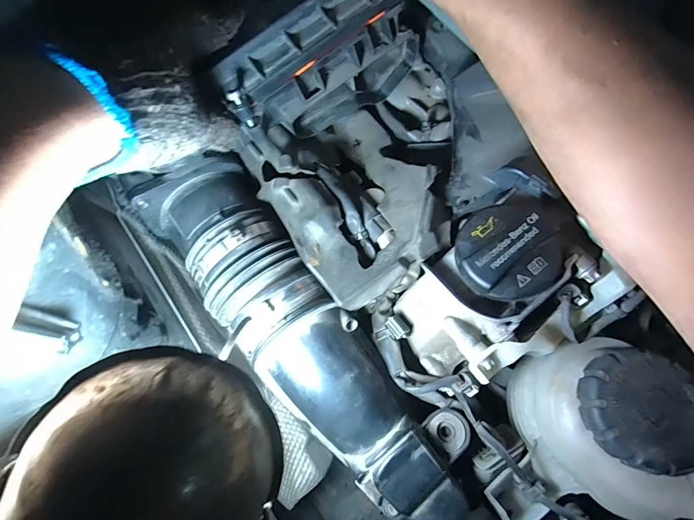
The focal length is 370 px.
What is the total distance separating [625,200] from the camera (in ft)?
0.597

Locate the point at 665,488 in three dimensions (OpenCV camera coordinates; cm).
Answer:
(18.8, 13.5, 21.6)

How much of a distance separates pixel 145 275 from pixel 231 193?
0.119m

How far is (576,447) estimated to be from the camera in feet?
0.760

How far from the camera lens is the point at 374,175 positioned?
0.290m

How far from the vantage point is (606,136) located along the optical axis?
17.8 centimetres

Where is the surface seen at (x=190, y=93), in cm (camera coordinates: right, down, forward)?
(-7.4, -7.8, 17.2)

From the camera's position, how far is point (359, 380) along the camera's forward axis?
0.771 ft

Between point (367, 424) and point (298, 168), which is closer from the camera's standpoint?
point (367, 424)

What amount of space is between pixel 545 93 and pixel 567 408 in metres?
0.193

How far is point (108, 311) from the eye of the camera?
233 mm

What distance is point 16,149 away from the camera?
0.114 meters

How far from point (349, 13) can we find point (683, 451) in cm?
33.4

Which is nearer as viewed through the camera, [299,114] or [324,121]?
[299,114]

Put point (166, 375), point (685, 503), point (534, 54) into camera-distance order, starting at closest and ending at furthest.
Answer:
1. point (166, 375)
2. point (534, 54)
3. point (685, 503)

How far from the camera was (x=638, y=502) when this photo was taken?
22.1 cm

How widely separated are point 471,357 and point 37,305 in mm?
259

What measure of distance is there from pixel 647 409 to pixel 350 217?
0.702ft

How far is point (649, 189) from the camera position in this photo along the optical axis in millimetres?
173

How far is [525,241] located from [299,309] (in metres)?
0.143

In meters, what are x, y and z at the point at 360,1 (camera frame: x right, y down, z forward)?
(0.009, -0.177, 0.251)

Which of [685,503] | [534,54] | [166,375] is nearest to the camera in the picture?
[166,375]
